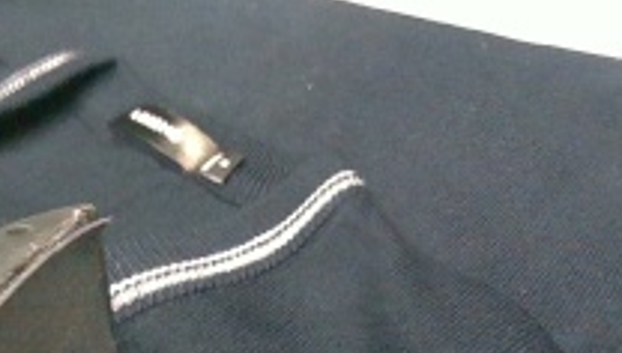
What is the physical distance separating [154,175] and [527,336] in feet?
0.488

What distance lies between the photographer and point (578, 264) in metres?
0.184

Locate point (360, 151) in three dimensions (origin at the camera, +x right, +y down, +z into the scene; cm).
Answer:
(1.9, -0.9, 24.3)

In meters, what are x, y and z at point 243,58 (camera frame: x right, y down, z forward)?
(-0.030, -0.054, 0.307)

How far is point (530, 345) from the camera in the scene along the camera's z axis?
153 millimetres

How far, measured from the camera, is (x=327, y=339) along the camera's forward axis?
0.561 feet

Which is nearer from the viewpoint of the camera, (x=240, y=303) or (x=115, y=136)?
(x=240, y=303)

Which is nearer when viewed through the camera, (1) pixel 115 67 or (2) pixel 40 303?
(2) pixel 40 303

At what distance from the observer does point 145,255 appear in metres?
0.198

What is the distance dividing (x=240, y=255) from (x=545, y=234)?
9.4cm

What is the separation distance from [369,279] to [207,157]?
0.090 metres

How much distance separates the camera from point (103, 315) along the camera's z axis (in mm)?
92

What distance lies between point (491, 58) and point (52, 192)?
0.592 feet

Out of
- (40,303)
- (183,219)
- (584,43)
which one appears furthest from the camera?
(584,43)

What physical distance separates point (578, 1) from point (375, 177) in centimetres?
17.4

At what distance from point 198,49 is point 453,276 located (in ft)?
0.616

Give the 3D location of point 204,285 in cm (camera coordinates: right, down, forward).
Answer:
(-3.0, 3.1, 18.7)

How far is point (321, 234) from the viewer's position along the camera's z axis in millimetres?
200

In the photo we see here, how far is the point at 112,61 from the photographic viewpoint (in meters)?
0.311

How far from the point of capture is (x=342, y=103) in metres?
0.268

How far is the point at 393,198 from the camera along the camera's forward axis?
220mm

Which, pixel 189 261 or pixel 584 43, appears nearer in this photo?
pixel 189 261

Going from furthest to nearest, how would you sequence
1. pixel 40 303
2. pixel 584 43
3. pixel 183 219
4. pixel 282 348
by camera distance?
pixel 584 43
pixel 183 219
pixel 282 348
pixel 40 303
